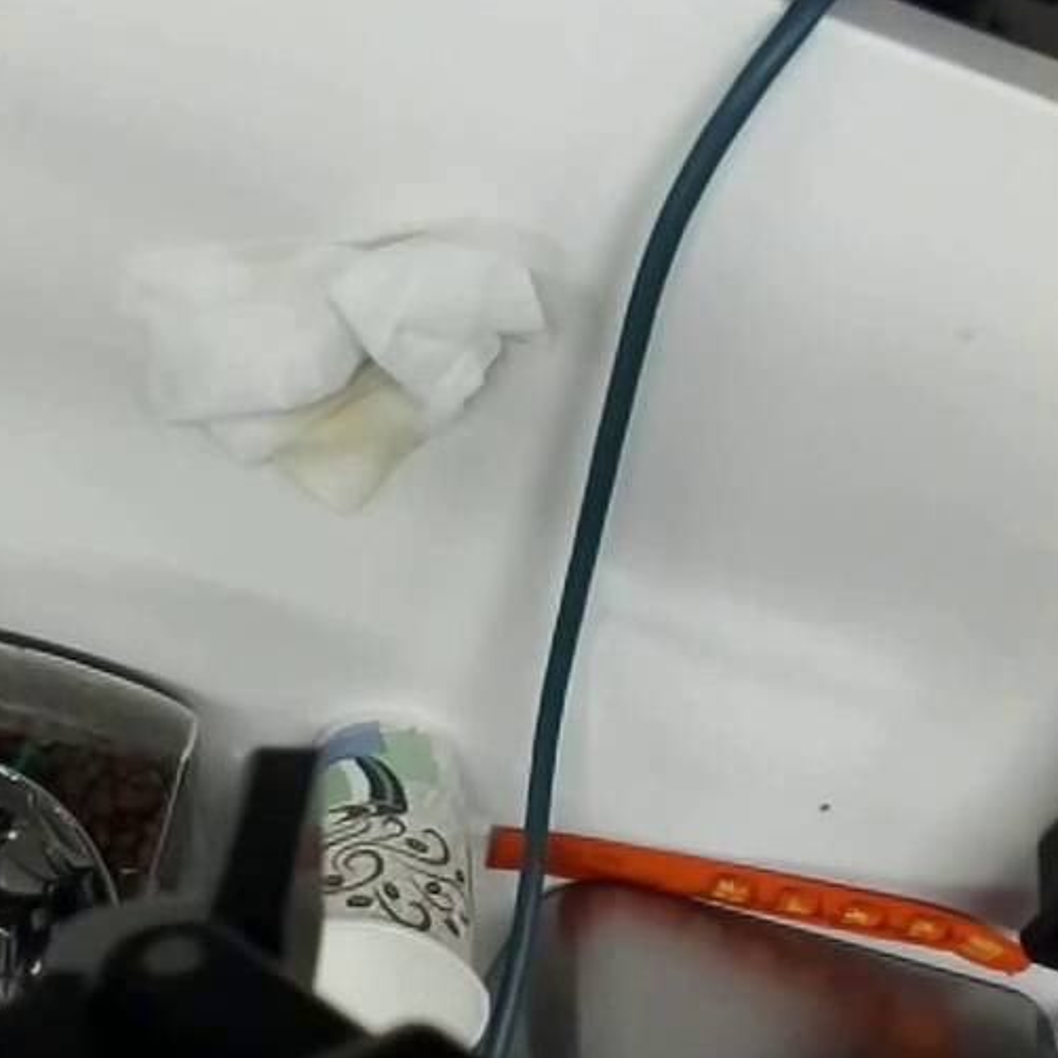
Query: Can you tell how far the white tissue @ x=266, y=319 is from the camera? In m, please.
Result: 0.473 meters
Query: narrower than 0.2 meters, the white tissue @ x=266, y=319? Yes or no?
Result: yes
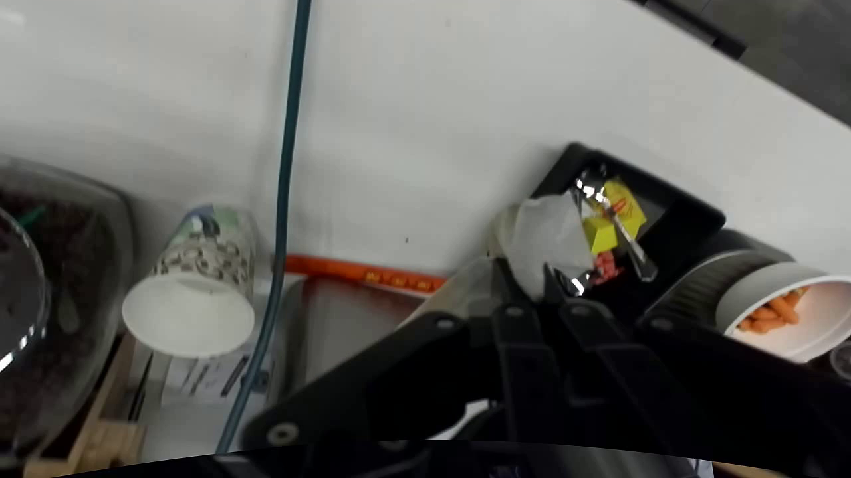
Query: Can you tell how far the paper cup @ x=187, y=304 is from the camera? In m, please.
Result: 0.362 meters
